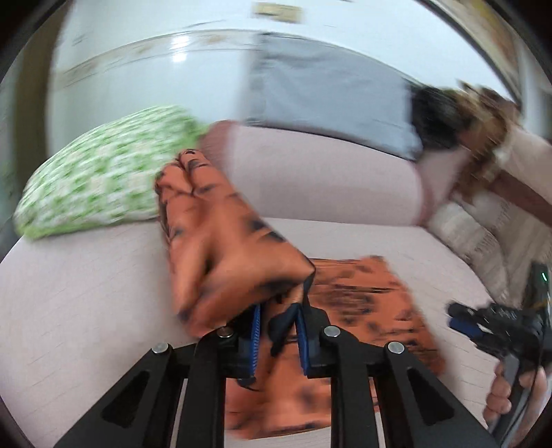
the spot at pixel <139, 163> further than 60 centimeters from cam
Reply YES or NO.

NO

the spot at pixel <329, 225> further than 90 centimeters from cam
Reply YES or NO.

NO

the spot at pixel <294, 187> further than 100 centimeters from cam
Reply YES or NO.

NO

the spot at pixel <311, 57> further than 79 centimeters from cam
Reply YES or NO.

NO

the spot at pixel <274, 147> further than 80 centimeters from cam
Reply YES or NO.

NO

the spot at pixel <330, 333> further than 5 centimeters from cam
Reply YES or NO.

YES

